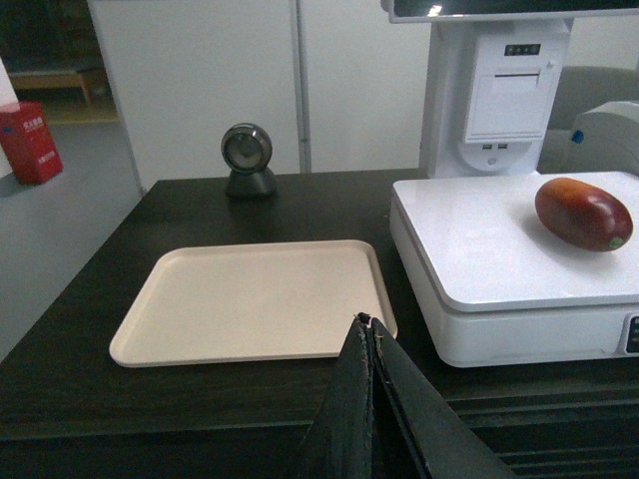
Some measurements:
(1) The surface at (472,150): more than 990 millimeters from the lens or not? True or false?
Solution: false
(2) Given the surface at (409,394) and the surface at (606,115), return the one closer to the camera.
Solution: the surface at (409,394)
(3) Estimate the true distance between the surface at (606,115) and the surface at (299,421). A rough figure will do.
Solution: about 652 millimeters
(4) What is the distance between the camera and the surface at (299,421)? A rough figure will do.
Solution: about 355 millimeters
(5) I'm trying to figure out if the surface at (343,250) or the surface at (485,401) is closer to the camera. Which?
Solution: the surface at (485,401)
(6) depth from camera for the surface at (233,309)
A rough figure will do.
Solution: about 481 millimeters
